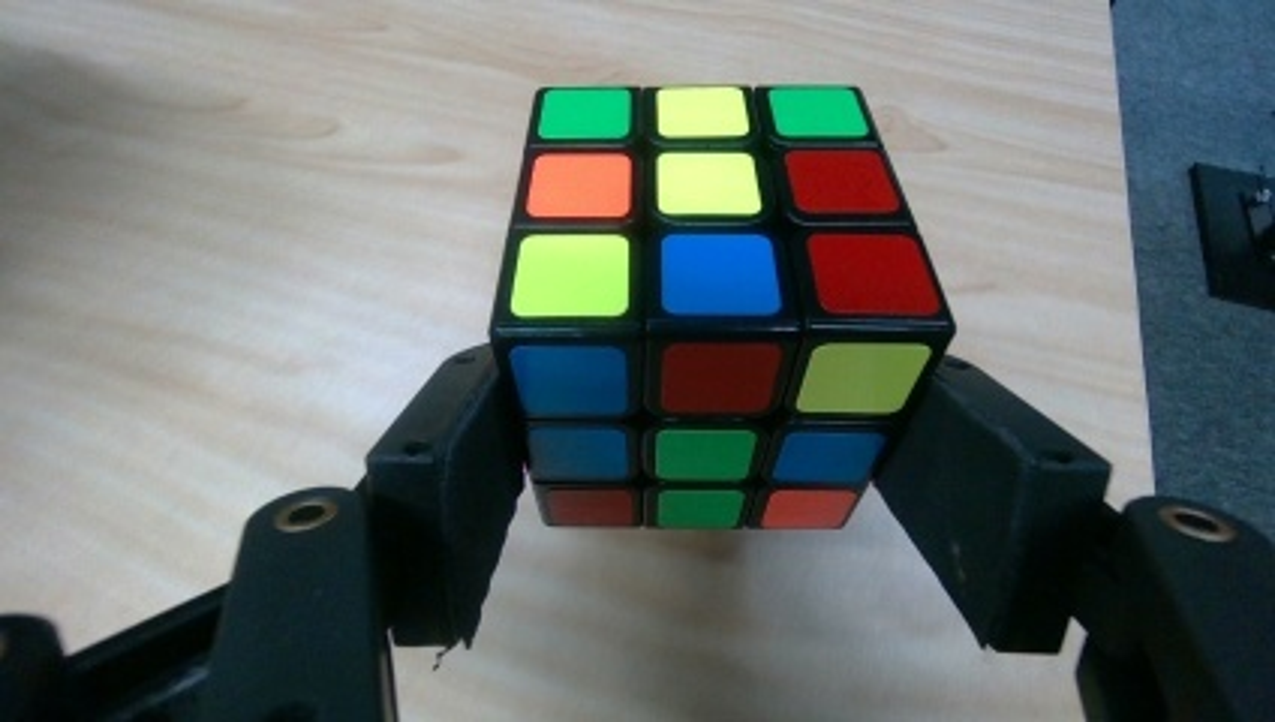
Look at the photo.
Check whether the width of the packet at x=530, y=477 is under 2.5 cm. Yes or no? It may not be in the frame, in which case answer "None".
None

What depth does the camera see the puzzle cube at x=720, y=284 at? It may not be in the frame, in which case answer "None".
7.3 cm

